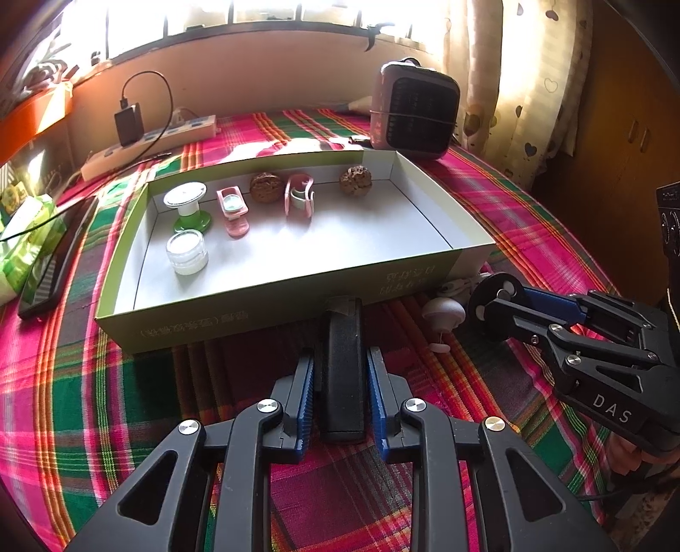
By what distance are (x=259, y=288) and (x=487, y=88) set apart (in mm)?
546

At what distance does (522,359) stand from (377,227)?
146mm

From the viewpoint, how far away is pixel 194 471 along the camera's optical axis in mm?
49

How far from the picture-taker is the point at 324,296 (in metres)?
0.13

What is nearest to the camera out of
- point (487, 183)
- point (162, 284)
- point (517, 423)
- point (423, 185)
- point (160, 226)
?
point (517, 423)

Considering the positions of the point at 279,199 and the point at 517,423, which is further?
the point at 279,199

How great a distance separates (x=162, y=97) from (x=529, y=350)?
676 mm

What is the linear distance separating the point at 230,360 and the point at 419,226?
0.18 meters

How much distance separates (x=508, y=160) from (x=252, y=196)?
2.980 feet

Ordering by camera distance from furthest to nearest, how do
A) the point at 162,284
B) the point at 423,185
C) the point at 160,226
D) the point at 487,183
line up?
the point at 487,183
the point at 423,185
the point at 160,226
the point at 162,284

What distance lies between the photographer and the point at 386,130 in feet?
0.91

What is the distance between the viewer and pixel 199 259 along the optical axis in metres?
0.15

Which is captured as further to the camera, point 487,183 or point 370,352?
point 487,183

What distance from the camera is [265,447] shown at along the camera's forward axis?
64mm

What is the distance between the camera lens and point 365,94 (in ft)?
1.60

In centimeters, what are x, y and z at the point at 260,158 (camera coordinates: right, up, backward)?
(-6.7, 11.1, -19.7)

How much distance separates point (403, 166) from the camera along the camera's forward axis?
0.749 feet

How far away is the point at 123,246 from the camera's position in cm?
12.1

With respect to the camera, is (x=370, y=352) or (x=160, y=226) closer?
(x=370, y=352)

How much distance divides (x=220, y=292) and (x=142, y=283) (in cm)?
9.1

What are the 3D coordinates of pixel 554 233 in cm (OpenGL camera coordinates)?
(29.3, 7.5, -26.2)

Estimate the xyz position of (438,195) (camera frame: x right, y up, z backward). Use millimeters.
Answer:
(82, 77, -196)

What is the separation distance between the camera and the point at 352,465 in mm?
98
